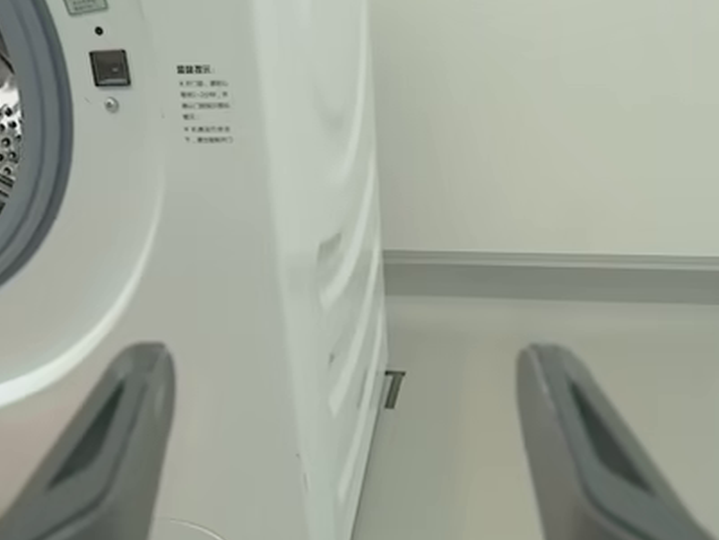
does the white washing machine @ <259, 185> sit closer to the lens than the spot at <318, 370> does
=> yes
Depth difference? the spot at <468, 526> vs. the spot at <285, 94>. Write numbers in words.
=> ten inches
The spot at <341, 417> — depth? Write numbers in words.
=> twenty-seven inches
